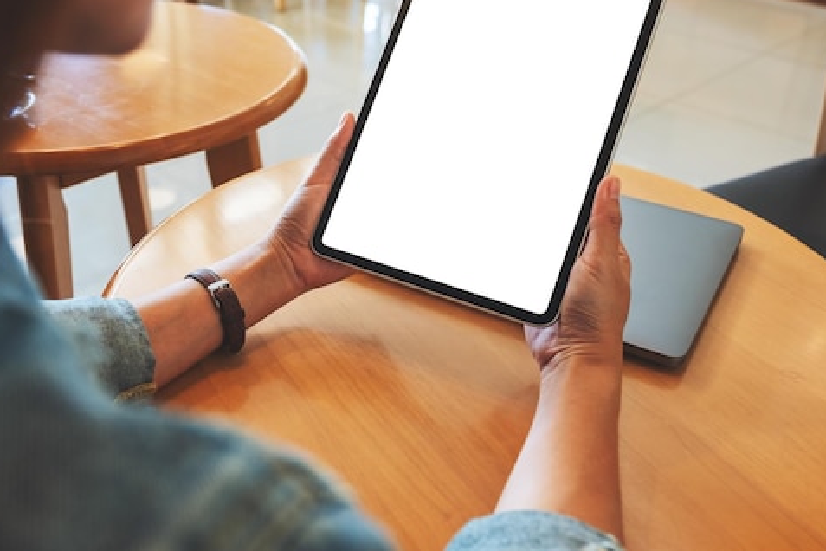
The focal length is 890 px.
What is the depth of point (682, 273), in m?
0.77
